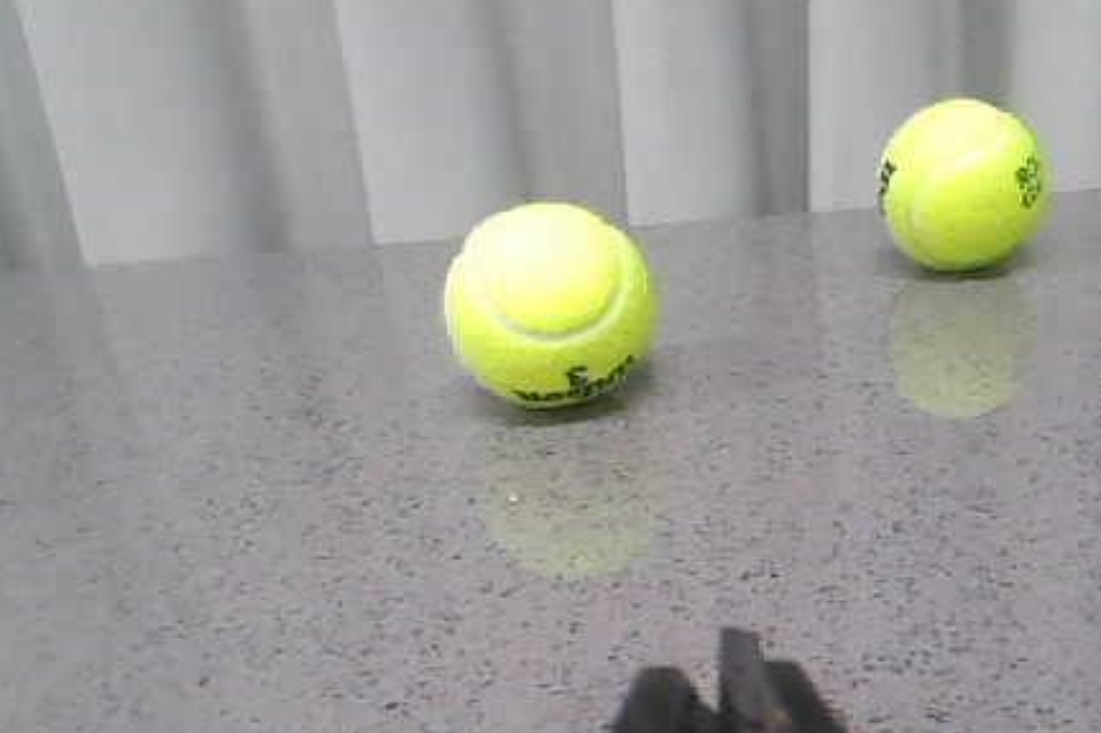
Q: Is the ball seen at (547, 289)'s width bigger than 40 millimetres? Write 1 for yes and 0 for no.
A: 1
